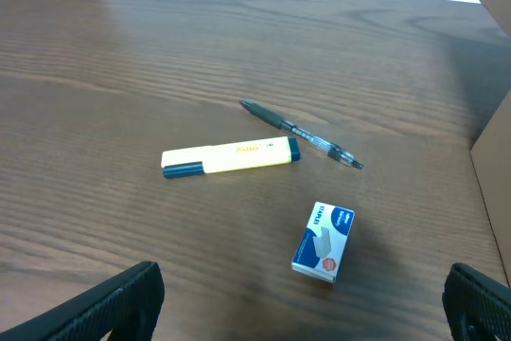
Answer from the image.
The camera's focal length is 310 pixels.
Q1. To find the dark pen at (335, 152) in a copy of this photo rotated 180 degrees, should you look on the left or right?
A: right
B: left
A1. B: left

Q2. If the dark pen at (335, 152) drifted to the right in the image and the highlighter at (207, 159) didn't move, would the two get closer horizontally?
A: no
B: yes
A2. A: no

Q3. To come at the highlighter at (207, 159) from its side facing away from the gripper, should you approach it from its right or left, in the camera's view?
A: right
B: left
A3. B: left

